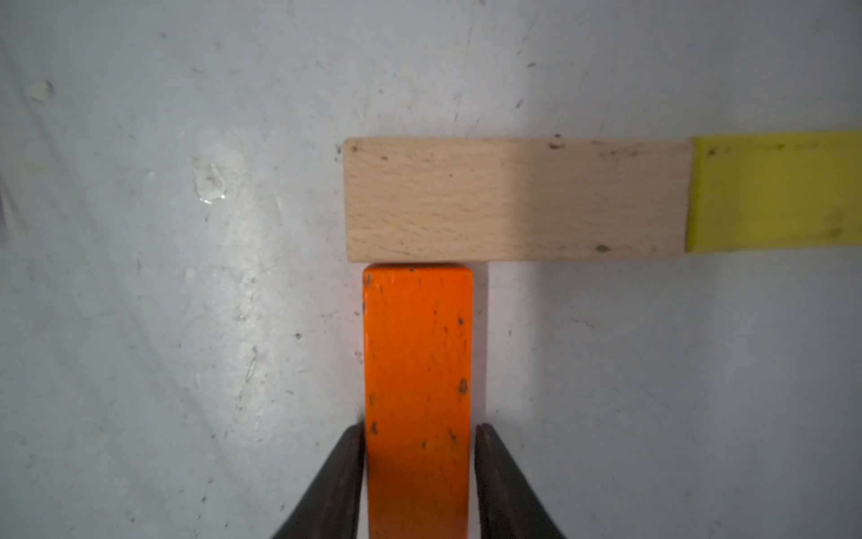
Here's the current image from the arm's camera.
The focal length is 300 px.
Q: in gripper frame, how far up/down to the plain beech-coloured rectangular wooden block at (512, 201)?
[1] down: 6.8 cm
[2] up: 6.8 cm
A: [2] up: 6.8 cm
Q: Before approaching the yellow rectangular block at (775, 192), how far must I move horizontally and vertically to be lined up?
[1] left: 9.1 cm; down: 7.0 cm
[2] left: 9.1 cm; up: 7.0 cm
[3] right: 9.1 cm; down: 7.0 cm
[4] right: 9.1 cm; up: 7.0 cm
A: [4] right: 9.1 cm; up: 7.0 cm
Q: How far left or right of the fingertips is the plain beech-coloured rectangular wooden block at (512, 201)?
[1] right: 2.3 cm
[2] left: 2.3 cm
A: [1] right: 2.3 cm
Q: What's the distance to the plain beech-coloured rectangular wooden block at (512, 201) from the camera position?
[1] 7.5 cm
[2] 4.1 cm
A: [1] 7.5 cm
